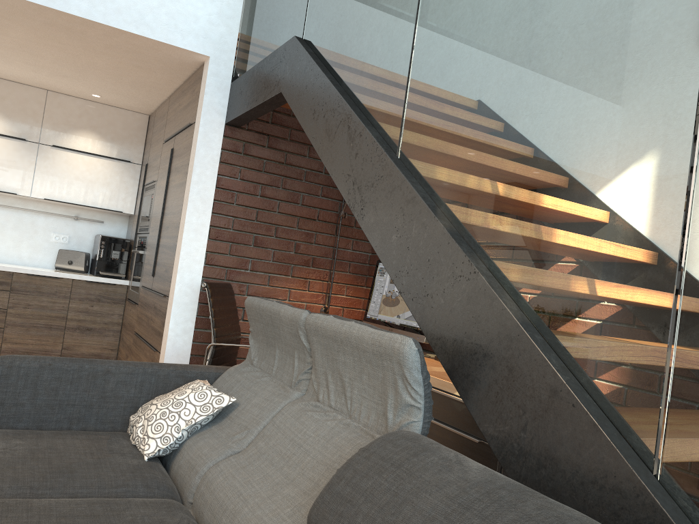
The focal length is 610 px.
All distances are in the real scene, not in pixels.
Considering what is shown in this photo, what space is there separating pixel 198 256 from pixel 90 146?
7.63 feet

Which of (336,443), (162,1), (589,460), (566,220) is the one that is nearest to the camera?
(589,460)

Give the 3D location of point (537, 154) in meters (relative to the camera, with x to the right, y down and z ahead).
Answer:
(0.46, -0.26, 1.48)

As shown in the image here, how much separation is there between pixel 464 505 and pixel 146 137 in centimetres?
528

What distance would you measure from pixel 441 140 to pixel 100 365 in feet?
5.16

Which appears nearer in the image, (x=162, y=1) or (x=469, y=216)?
(x=469, y=216)

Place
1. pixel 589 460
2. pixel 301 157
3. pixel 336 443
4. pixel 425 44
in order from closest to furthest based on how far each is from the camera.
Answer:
pixel 589 460
pixel 336 443
pixel 425 44
pixel 301 157

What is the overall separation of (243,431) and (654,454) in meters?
1.33

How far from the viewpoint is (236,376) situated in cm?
247

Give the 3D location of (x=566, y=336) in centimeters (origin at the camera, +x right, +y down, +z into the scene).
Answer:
(48, 16, 133)

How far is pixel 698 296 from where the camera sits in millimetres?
1085

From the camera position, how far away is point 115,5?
357cm

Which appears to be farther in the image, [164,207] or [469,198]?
[164,207]

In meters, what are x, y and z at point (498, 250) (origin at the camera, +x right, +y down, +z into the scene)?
(0.38, -0.03, 1.56)

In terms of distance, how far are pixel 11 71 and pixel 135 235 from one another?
63.2 inches

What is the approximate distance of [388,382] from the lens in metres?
1.61

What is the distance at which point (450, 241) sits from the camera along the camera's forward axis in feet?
5.47

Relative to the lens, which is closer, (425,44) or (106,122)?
(425,44)

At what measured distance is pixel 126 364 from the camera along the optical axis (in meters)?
2.44

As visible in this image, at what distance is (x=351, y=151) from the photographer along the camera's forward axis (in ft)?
7.45

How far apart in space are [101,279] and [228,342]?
7.14ft

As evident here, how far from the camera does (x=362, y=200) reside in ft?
7.02

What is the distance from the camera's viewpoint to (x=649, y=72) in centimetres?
124
